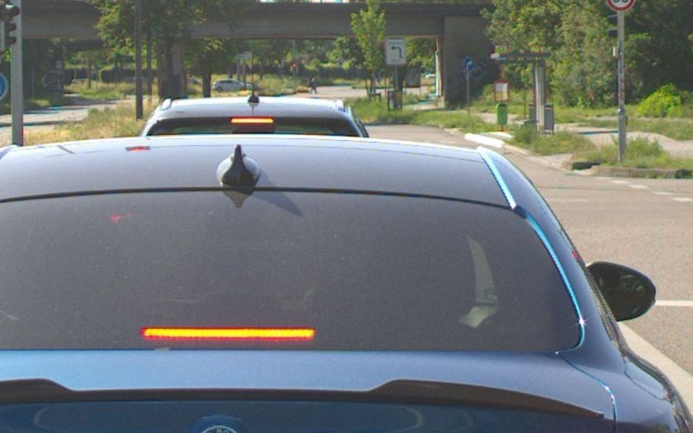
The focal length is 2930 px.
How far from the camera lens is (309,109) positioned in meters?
15.6

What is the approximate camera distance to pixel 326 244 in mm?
5170

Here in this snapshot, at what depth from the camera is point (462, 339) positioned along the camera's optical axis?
4977 mm

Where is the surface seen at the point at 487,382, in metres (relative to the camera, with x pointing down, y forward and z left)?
(0.28, 4.89, -0.24)

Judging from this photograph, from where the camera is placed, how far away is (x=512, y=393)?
4812 mm

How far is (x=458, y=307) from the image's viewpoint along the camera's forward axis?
503 centimetres

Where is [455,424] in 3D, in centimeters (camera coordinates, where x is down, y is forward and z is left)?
(32, 451, -17)

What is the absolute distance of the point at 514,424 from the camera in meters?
4.71

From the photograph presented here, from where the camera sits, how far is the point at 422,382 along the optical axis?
4860 mm

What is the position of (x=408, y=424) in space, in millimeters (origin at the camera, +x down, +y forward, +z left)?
(320, 4558, -97)

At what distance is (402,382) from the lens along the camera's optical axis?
15.8ft

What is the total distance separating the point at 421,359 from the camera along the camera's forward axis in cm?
485

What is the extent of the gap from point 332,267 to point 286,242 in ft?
0.86
